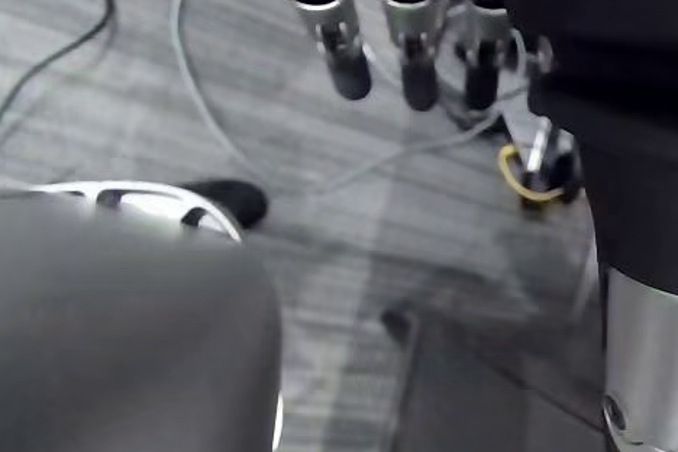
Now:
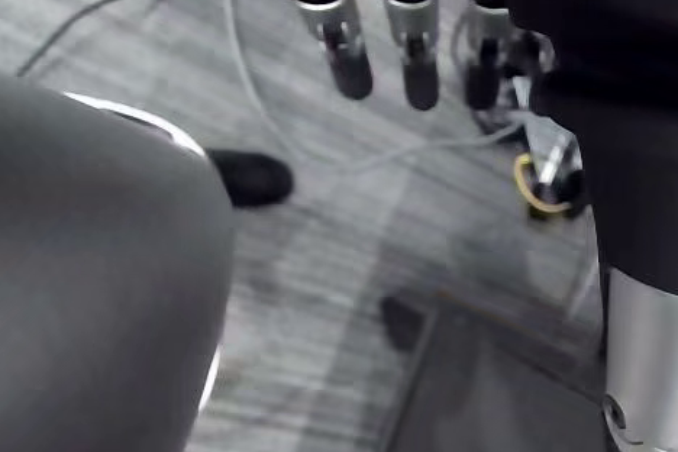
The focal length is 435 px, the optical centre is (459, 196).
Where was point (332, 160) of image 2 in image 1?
[307, 181]
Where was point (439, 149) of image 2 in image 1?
[419, 153]
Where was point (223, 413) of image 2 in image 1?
out of view
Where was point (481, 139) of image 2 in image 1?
[460, 137]
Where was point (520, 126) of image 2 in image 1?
[499, 117]
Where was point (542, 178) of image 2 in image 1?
[529, 167]
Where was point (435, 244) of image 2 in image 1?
[428, 249]
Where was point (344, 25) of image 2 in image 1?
on the gripper
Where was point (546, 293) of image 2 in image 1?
[553, 283]
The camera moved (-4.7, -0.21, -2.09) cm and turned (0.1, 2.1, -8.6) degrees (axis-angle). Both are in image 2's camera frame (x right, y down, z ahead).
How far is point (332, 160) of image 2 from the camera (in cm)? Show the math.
In image 1: (307, 181)
Lens distortion: small
Without the rotation = (307, 181) rotated by (-0.1, -2.1, 8.6) degrees = (293, 157)
Disparity in x = 293 - 332 = -39 px
Pixels from centre = 293 - 459 = -166 px
Depth = (focal length * move right - pixels from centre * move ahead) / disparity = (435 * (-4.7) - (-166) * (-2.09)) / (-39) = (-2044.5 - 346.94) / (-39) = -2391.44 / (-39) = 61.3 cm
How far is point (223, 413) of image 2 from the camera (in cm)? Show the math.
In image 1: out of view, so can't triangulate
Estimated depth: about 55.7 cm
